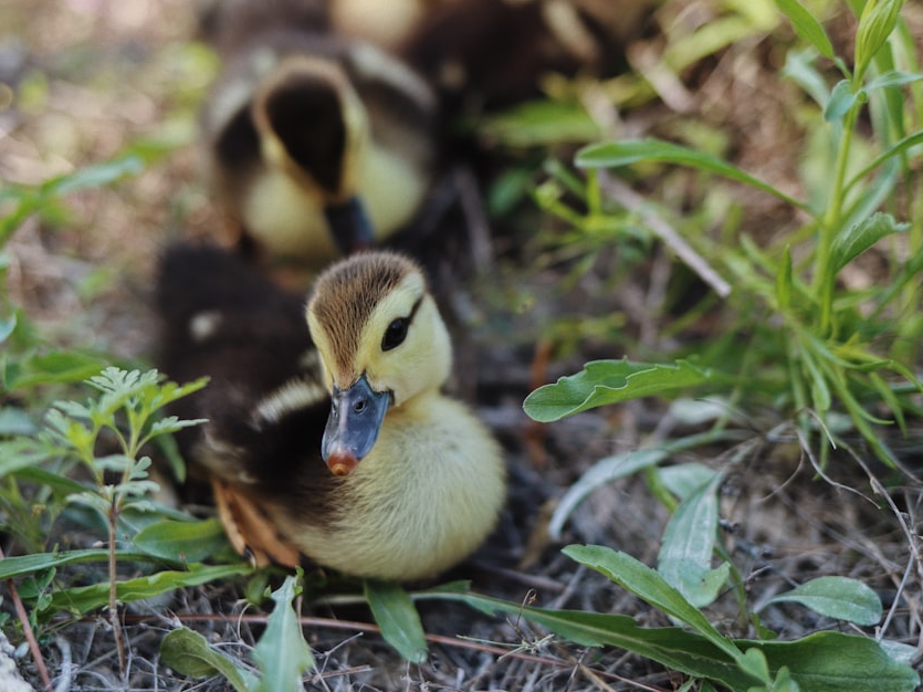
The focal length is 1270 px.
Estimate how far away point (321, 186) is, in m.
0.311
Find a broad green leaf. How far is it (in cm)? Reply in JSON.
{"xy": [669, 156], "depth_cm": 23.8}
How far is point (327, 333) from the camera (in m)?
0.227
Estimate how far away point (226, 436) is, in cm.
24.1
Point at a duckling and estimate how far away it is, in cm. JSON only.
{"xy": [329, 416], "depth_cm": 22.9}
